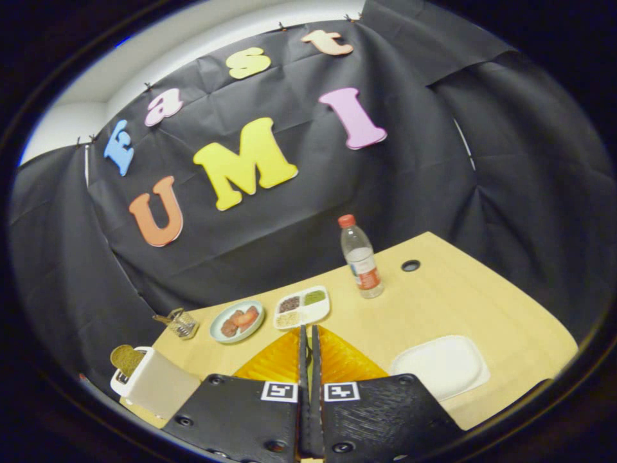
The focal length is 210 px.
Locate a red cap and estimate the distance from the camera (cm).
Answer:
(347, 221), 42.5 cm

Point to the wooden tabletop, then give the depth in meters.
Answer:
(466,302), 0.298 meters

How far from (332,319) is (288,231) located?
45.0cm

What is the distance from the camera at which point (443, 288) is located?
0.38m

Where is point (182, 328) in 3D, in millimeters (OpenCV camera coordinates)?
(-438, 375, 534)

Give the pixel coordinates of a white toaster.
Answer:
(158, 384)

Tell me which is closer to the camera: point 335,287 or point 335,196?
point 335,287

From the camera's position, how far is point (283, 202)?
78.2 centimetres

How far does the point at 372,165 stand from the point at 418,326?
659mm

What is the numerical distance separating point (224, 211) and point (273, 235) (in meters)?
0.23

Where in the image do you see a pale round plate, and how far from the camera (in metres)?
[236, 321], 0.551 metres

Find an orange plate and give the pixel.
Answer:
(274, 363)

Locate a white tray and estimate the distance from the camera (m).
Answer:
(441, 365), 0.196 m

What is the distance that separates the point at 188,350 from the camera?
1.563ft

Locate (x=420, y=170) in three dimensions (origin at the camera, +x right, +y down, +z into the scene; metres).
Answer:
(0.459, -0.292, 0.730)

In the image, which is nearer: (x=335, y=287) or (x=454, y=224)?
(x=335, y=287)

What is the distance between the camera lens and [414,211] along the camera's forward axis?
789mm

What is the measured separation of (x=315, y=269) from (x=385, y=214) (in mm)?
389

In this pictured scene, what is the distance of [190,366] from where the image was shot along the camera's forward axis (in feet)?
1.27

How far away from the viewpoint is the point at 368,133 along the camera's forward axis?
696mm

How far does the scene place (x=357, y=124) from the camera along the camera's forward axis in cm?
68.5

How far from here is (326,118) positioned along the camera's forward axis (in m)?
0.69

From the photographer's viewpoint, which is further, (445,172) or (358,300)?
(445,172)
